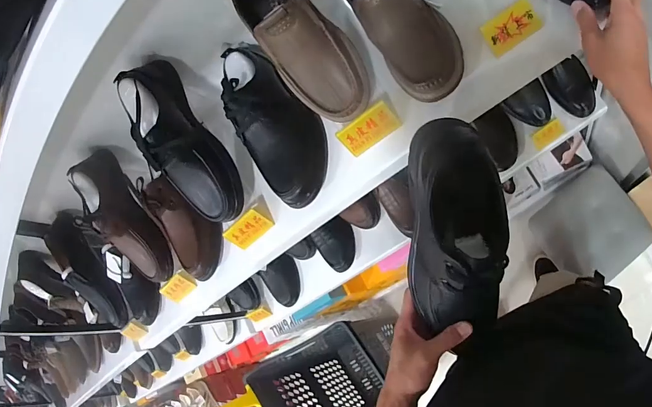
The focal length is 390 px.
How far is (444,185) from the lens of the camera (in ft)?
1.10

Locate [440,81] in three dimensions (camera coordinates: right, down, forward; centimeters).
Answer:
(12.3, -13.6, 39.7)

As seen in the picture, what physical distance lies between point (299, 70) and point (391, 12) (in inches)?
5.06

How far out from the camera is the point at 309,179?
49.7 centimetres

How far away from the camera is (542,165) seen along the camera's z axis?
1.03m

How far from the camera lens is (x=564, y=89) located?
641 mm

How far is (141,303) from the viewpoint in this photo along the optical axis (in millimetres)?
704

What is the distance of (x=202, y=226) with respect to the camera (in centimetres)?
59.4

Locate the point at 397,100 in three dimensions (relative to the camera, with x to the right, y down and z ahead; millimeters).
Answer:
(89, -131, 472)

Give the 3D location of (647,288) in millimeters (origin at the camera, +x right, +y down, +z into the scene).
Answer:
(1075, 323, 955)

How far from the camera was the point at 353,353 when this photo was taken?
65.25 inches

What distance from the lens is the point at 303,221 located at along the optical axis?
54.0 centimetres

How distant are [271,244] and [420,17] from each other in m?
0.38

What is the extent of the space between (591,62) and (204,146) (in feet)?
1.62

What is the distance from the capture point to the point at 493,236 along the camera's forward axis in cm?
33.4
